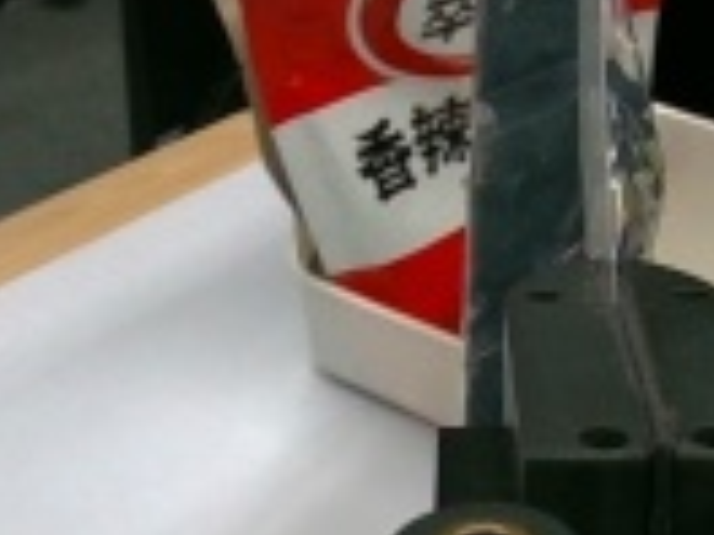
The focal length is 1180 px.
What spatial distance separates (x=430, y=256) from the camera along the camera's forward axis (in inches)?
17.04

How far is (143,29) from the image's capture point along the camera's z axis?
146.7 cm

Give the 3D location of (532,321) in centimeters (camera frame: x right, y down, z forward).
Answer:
(1.7, 0.5, 10.8)

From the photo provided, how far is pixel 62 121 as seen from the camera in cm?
223.7

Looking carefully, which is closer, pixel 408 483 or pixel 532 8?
pixel 532 8

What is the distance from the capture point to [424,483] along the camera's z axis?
16.41 inches

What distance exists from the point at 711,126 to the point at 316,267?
0.540 ft

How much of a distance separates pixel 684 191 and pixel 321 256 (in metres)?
0.155

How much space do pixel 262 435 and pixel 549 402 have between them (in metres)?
0.356

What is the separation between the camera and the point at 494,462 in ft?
0.317

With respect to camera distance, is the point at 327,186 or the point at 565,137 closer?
the point at 565,137

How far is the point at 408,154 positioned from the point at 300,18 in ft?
0.208

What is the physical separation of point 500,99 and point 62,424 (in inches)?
13.34

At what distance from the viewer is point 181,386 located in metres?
0.467

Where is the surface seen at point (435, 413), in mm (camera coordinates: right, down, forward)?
(30, 54, 432)

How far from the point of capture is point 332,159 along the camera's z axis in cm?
41.4

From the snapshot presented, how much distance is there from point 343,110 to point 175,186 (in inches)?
9.64

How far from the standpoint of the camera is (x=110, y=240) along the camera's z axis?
56.5 cm

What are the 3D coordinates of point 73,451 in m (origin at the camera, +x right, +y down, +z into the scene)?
(-0.099, 0.067, 0.433)

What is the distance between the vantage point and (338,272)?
0.431 m
